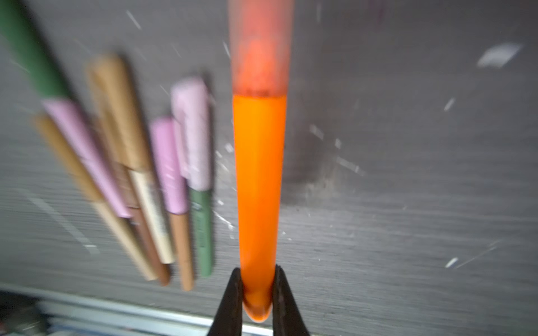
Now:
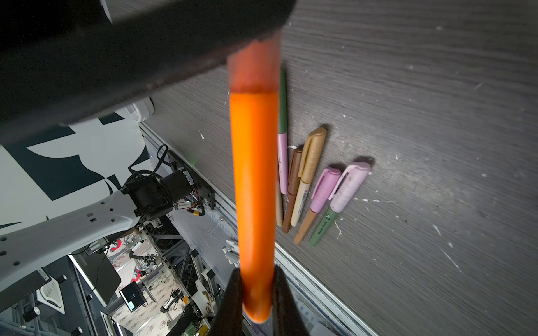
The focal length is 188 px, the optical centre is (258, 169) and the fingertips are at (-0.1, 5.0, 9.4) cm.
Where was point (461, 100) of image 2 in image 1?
out of view
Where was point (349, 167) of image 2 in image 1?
[175, 96]
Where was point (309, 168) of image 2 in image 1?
[130, 138]
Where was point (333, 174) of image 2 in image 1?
[160, 124]
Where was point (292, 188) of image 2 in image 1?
[128, 194]
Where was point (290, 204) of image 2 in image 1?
[143, 227]
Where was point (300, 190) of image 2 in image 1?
[140, 189]
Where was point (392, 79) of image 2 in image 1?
out of view
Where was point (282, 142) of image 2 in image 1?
[69, 119]
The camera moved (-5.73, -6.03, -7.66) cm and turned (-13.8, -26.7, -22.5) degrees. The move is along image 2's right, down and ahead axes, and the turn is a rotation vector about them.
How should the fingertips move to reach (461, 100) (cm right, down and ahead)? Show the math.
Match in image 1: out of view, so can't triangulate
Depth ≈ 10.9 cm
Right of the camera ≈ 11.8 cm
Down from the camera ≈ -3.7 cm
Offset = (right, down, depth) − fingertips = (11.8, -3.7, 10.9) − (-0.1, 5.0, 9.4) = (11.9, -8.7, 1.5) cm
Would closing now pinch that exact spot? no
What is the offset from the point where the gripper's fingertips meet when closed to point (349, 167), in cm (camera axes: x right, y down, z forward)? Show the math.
Match in image 1: (175, 96)
Lens distortion: small
With the camera's turn undone = (175, 96) rotated by (13.8, 26.7, 22.5) degrees = (307, 32)
Parallax in y = 32 − 167 = -135 px
Pixels from centre = 32 − 169 = -137 px
Depth = (focal length × move down − pixels from centre × move ahead) ÷ parallax = (188 × (-6.03) − (-137) × (-7.66)) ÷ (-135) = (-1133.64 − 1049.42) ÷ (-135) = -2183.06 ÷ (-135) = 16.2 cm
Right of the camera = (x − centre x) × depth ÷ focal length = (349 − 258) × 16.2 ÷ 188 = 7.8 cm
Down from the camera = (y − centre y) × depth ÷ focal length = (167 − 169) × 16.2 ÷ 188 = -0.2 cm
Offset = (right, down, depth) − fingertips = (7.8, -0.2, 16.2) − (-0.1, 5.0, 9.4) = (7.9, -5.2, 6.8) cm
Would closing now pinch that exact spot? no
